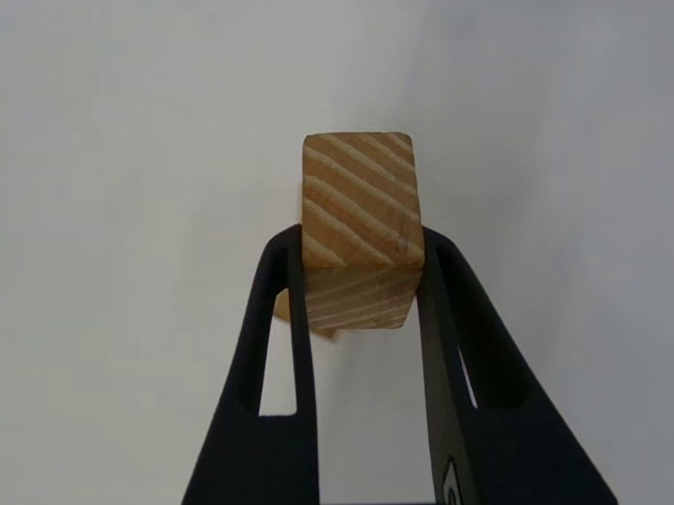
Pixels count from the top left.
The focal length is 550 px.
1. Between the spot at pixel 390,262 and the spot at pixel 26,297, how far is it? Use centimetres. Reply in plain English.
From the spot at pixel 26,297 to the spot at pixel 390,262 it is 22.9 centimetres.
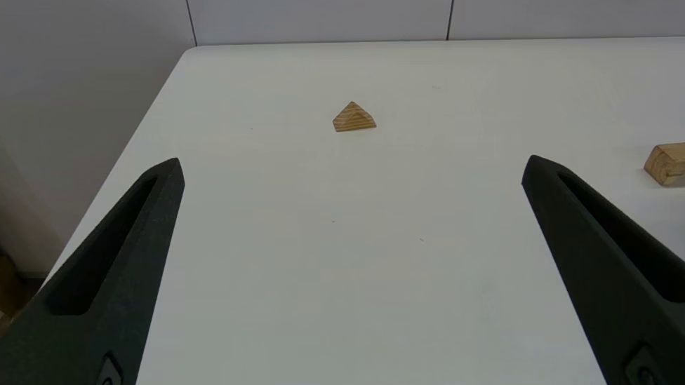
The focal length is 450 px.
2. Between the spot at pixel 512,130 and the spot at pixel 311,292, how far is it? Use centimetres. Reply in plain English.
From the spot at pixel 311,292 to the spot at pixel 512,130 it is 31.5 centimetres.
